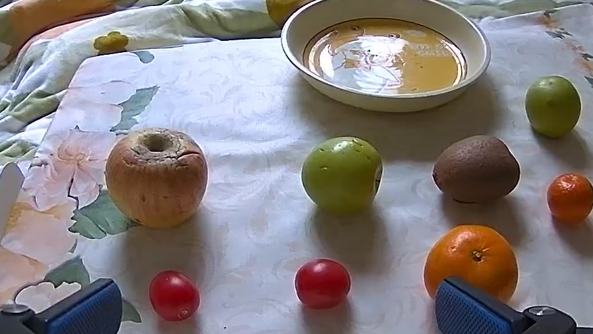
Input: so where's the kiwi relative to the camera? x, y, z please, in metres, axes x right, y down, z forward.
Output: (0.135, -0.001, 0.321)
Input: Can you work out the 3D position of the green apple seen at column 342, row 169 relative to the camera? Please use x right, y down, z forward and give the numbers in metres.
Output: (0.041, -0.001, 0.316)
